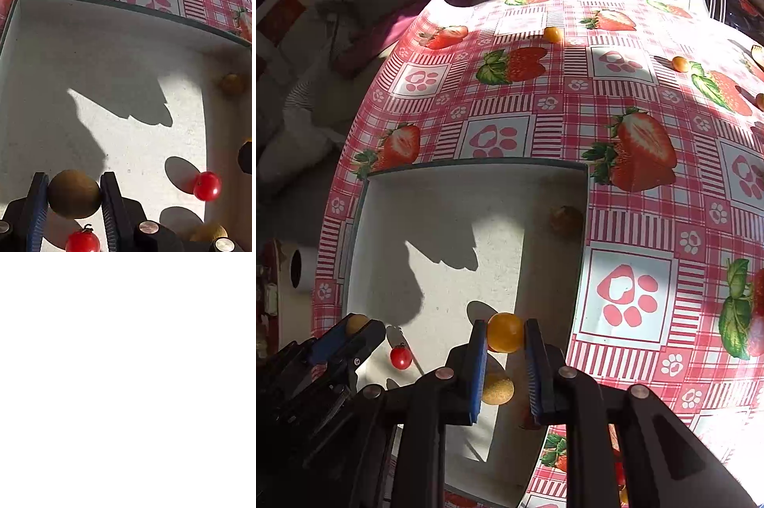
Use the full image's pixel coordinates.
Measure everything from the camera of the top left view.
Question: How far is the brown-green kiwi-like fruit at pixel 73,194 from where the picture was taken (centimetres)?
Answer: 10.9 cm.

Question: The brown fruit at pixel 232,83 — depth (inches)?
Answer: Roughly 8.4 in.

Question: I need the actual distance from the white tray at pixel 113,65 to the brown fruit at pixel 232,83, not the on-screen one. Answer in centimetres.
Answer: They're about 10.9 cm apart.

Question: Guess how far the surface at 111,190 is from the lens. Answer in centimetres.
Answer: Roughly 10.4 cm.

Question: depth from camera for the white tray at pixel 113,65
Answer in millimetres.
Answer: Roughly 197 mm from the viewpoint.

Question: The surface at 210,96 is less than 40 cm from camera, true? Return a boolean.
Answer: true

